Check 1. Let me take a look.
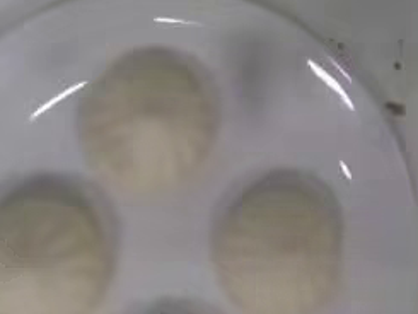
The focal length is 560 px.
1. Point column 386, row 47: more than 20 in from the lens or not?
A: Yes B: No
B
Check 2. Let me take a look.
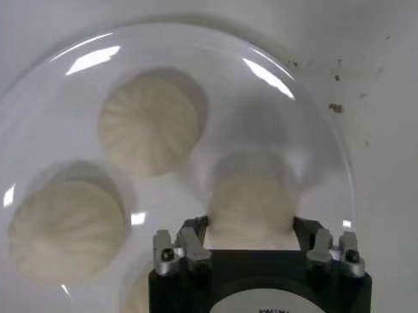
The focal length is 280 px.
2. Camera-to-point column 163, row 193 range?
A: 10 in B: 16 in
A
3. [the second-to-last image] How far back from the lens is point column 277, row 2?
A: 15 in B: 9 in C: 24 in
A
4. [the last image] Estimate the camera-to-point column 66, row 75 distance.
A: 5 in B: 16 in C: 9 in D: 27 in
C
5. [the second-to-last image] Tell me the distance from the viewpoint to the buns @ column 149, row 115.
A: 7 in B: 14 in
B
